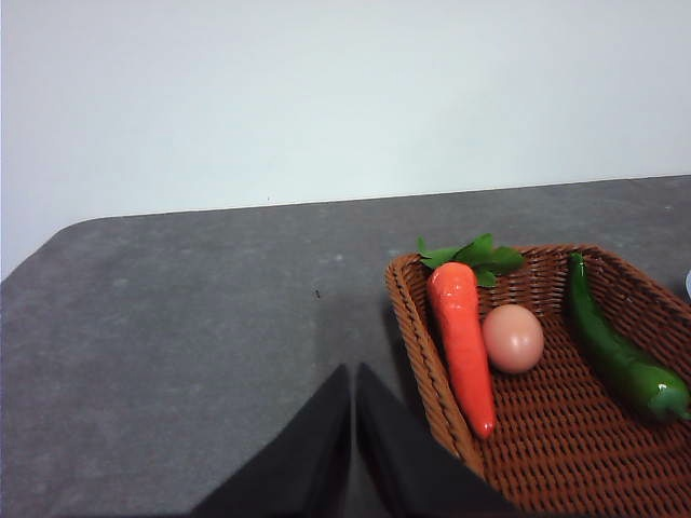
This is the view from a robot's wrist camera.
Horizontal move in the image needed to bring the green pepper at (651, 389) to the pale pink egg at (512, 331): left.
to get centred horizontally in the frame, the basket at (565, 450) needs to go left.
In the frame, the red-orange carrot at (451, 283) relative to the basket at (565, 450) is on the left.
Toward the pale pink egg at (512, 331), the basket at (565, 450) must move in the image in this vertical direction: up.
